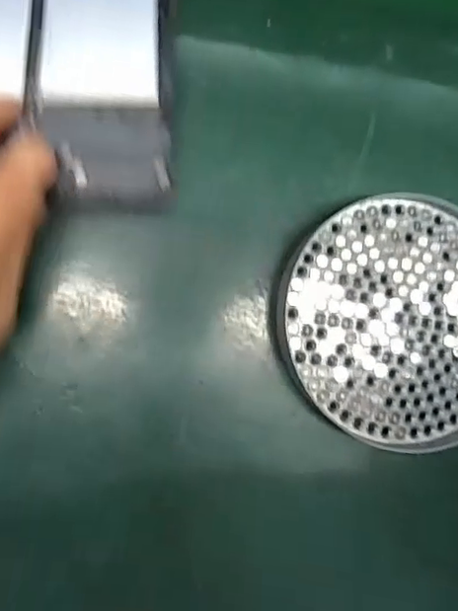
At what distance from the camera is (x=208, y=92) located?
270 millimetres

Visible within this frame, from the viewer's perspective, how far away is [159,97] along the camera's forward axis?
9.92 inches

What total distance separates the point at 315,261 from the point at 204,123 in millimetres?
84

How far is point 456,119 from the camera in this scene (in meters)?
0.302

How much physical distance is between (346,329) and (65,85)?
6.65 inches

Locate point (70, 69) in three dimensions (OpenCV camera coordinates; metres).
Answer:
(-0.070, -0.104, 0.246)

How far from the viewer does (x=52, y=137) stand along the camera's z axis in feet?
0.804

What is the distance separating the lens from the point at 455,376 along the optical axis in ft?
0.950

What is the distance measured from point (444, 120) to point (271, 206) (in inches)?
4.08

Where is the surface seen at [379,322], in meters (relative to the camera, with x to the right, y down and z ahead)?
(0.070, 0.006, 0.283)

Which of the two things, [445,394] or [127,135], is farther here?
[445,394]

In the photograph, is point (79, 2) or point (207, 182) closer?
point (79, 2)

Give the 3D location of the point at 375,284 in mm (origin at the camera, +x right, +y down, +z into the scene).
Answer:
(69, -11, 284)

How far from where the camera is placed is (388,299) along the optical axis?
285mm

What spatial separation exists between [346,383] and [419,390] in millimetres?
35

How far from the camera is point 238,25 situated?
274mm

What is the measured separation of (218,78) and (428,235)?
12.6 cm

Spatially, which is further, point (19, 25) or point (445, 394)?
point (445, 394)

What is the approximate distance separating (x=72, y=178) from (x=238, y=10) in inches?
4.68

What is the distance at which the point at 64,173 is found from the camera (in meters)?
0.247

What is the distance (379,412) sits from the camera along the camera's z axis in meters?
0.285
